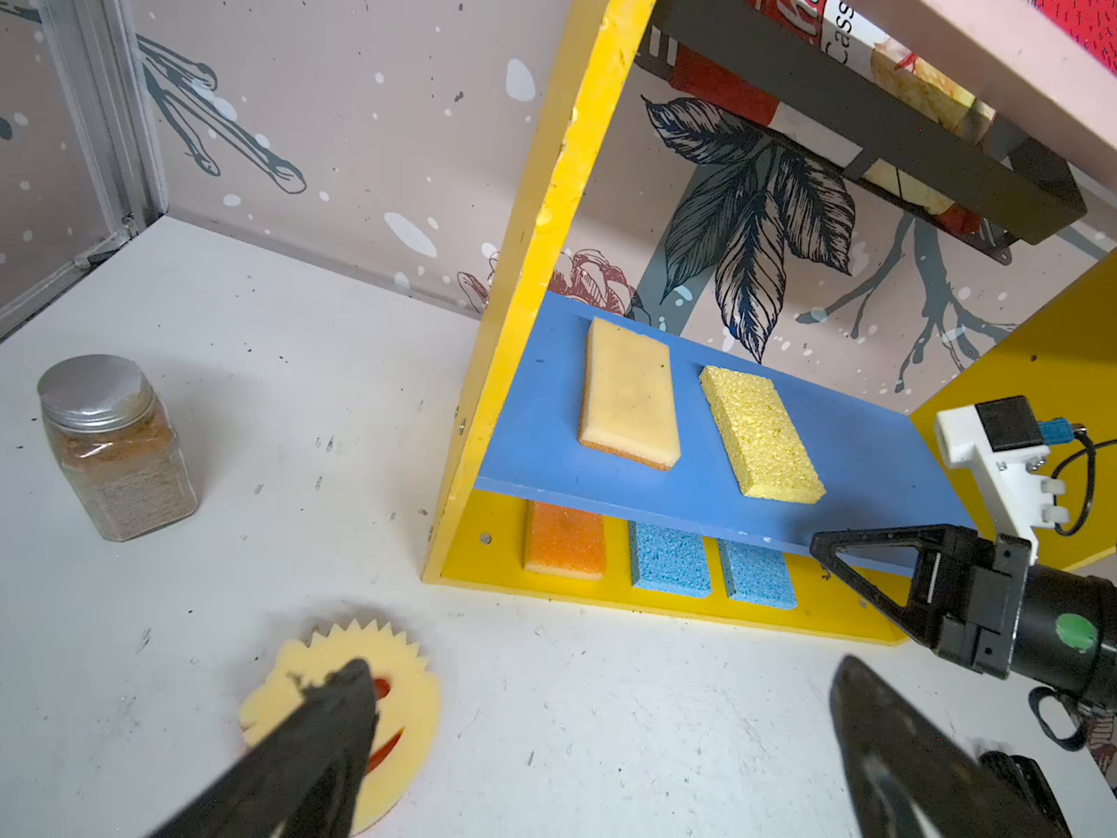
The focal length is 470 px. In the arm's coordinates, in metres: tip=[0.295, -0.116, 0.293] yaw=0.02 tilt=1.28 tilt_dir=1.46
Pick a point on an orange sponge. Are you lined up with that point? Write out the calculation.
Orange sponge: pixel (563, 540)
Where the gripper would land if lowered vertically: below the image
Offset right in the image ≈ 0.078 m
Offset up in the image ≈ 0.182 m
Image right, in the arm's axes = (cos(yaw), sin(yaw)) = (cos(0.02), sin(0.02)) = (1.000, 0.020)
Image up, in the arm's axes = (-sin(yaw), cos(yaw)) = (-0.020, 1.000)
Move = offset right × image right + offset up × image up = 0.078 × (1.000, 0.020) + 0.182 × (-0.020, 1.000) = (0.074, 0.184) m
New position = tip + move = (0.295, -0.116) + (0.074, 0.184) = (0.369, 0.068) m
Length of the move = √(0.074² + 0.184²) = 0.198 m
Lined up (within 0.02 m)? 0.198 ≥ 0.02, so no
